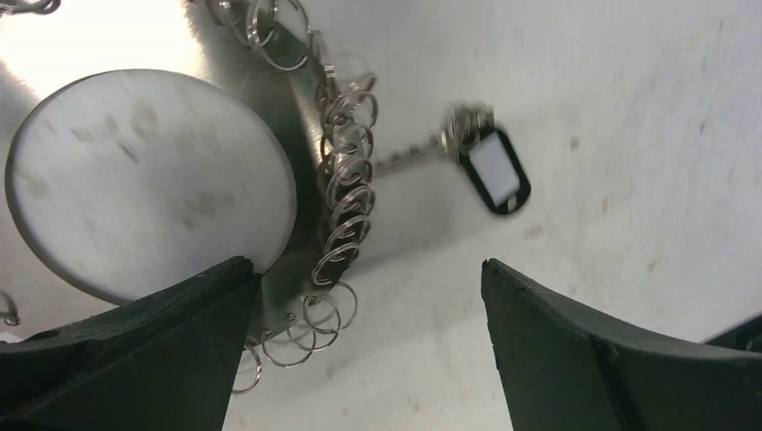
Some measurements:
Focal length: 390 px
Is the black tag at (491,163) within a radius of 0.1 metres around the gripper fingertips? Yes
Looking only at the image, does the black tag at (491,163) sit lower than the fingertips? No
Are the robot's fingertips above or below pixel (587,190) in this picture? Below
